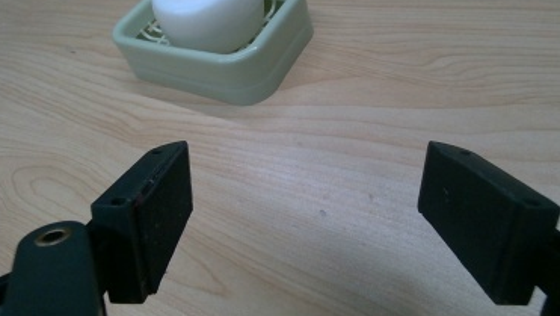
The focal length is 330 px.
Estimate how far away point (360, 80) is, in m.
0.189
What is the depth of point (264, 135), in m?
0.182
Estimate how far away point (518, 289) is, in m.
0.071
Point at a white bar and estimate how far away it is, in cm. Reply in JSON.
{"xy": [209, 6], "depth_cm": 17.8}
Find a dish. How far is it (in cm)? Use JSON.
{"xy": [261, 74], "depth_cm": 18.5}
